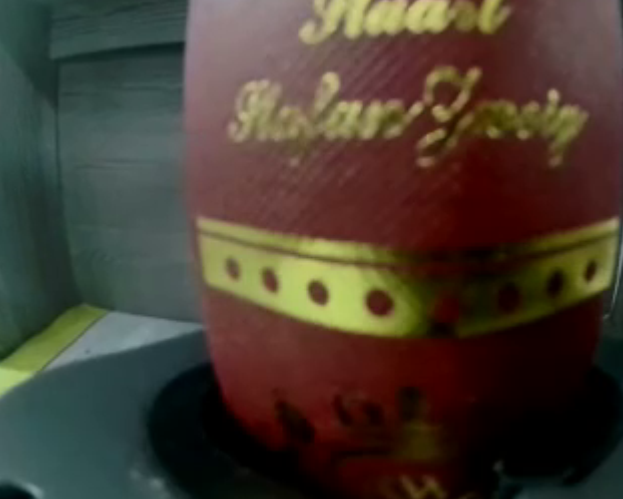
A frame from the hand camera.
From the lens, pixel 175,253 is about 29.6 centimetres away.
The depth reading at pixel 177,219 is 28.3 centimetres.
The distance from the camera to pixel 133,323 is 32.0 centimetres.
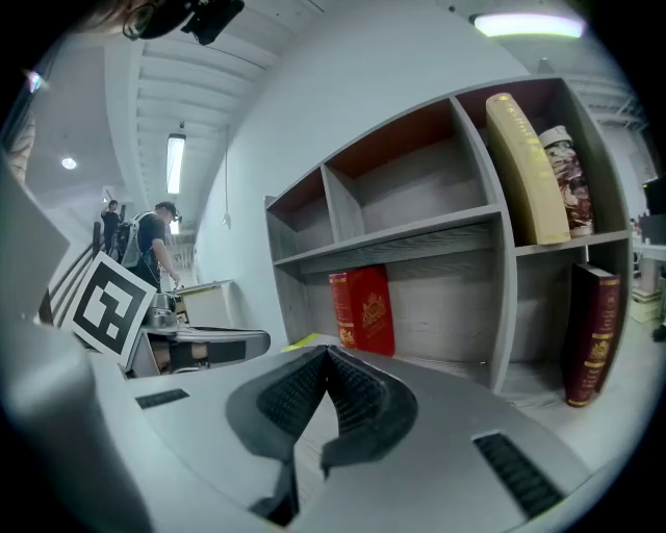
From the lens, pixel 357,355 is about 9.4 centimetres away.
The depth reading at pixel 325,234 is 53.6 centimetres.
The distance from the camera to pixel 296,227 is 62.7 centimetres.
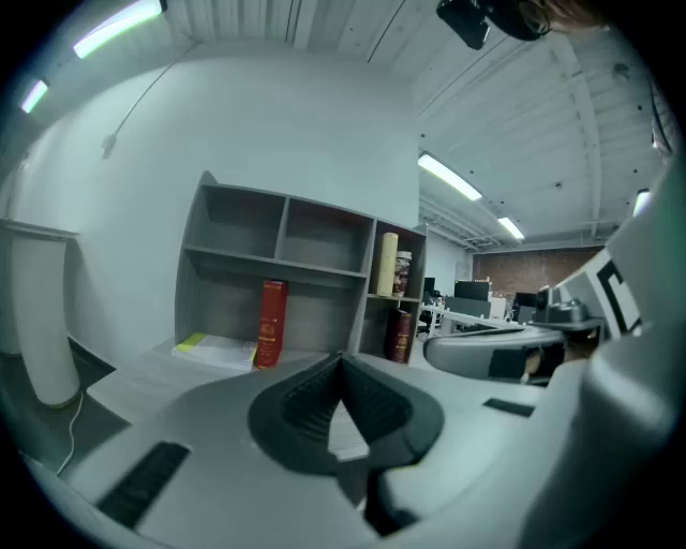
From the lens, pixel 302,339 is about 61.8 centimetres away.
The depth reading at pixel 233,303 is 53.9 centimetres.
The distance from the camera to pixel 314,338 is 63.1 centimetres.
